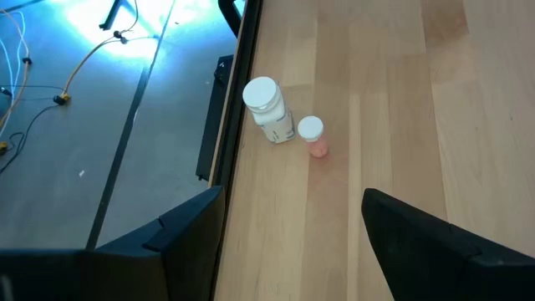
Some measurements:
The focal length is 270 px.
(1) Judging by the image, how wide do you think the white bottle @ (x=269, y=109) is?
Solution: Roughly 1.5 inches
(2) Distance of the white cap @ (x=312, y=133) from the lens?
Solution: Roughly 11.0 inches
